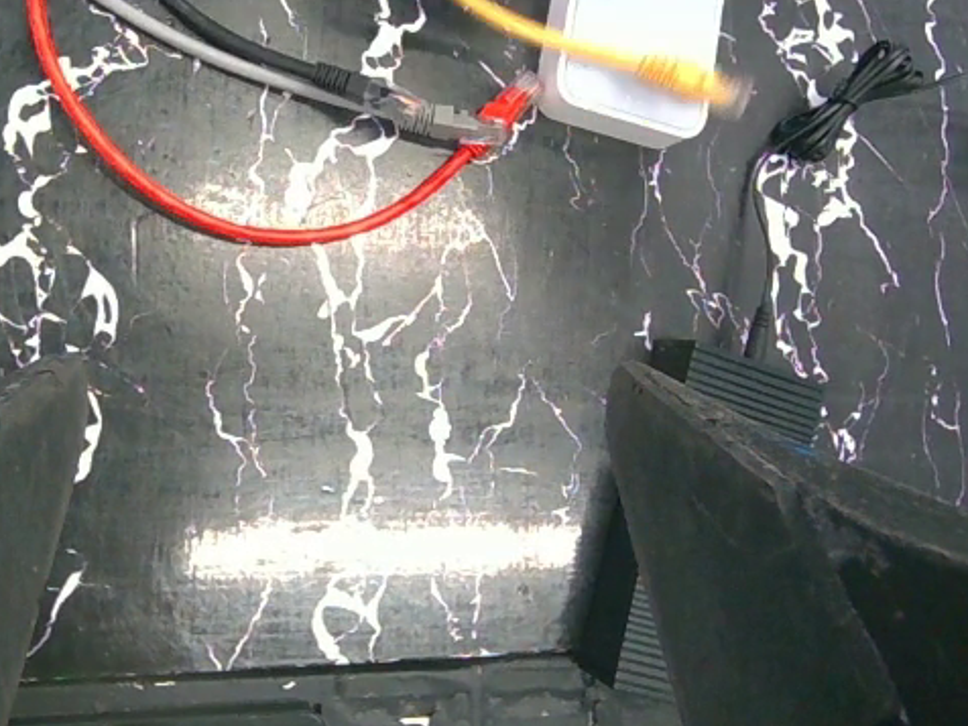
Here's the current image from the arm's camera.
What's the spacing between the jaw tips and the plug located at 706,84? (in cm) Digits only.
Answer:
28.4
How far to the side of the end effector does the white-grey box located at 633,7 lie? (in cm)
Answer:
11.8 to the right
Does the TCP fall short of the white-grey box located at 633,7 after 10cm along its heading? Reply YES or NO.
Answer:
YES
